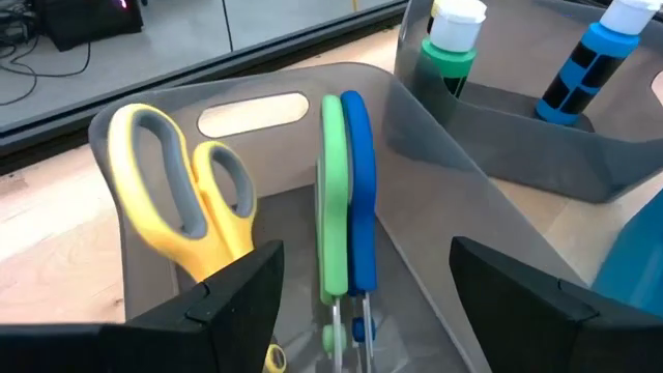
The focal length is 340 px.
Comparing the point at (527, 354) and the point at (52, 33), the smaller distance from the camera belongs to the point at (527, 354).
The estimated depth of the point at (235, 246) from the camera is 0.133 m.
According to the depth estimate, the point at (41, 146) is 0.215 m from the camera.
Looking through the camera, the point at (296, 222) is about 0.207 m away.
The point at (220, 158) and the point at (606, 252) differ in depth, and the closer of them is the point at (220, 158).
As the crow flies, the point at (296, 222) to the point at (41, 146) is 0.173 m.
